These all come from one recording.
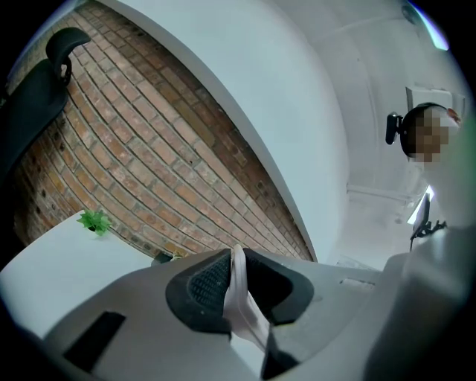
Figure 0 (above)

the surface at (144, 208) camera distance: 364 millimeters.
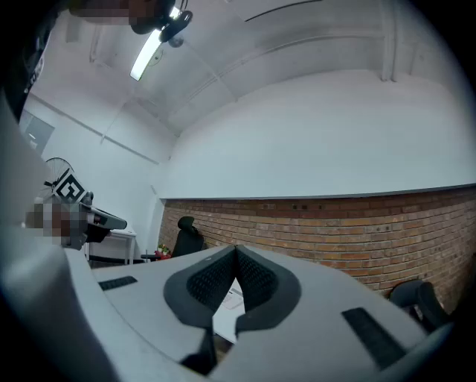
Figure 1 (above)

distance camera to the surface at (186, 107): 1903 millimeters.
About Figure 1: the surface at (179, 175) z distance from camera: 1836 millimeters.
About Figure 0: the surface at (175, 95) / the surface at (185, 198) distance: 442 millimeters.
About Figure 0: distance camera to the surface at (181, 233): 455 millimeters.
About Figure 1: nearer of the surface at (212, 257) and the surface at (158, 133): The surface at (212, 257).
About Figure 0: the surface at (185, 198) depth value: 447 millimeters.
